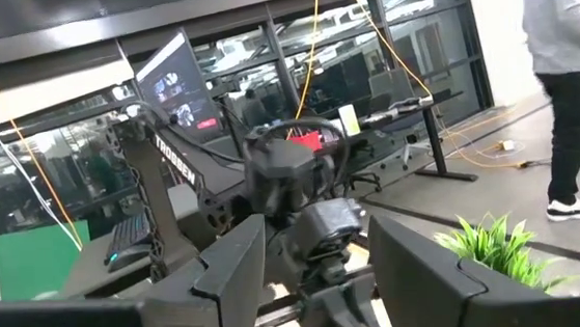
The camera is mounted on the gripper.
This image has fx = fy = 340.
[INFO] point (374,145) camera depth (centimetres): 409
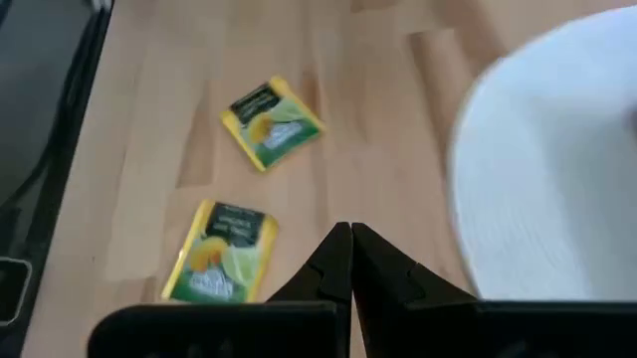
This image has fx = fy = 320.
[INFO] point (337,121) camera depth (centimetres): 28
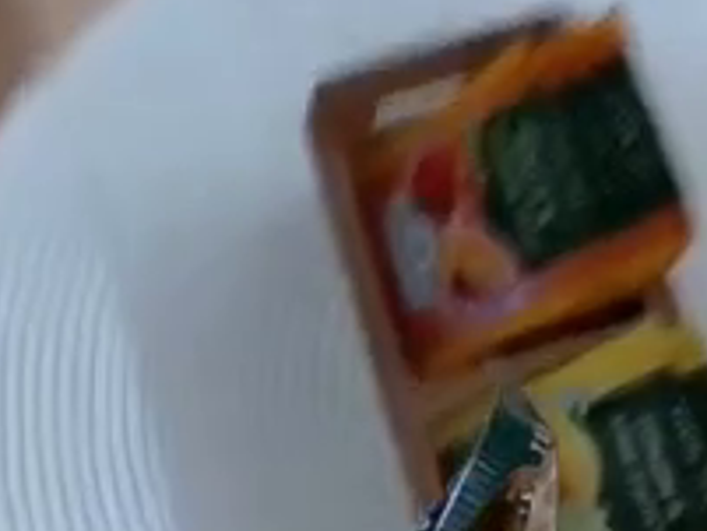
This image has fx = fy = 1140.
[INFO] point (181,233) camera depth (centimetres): 36
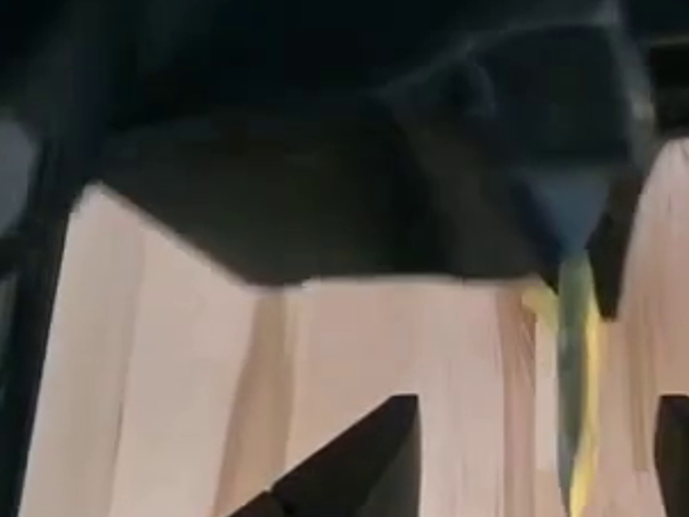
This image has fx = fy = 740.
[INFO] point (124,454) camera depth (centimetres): 32
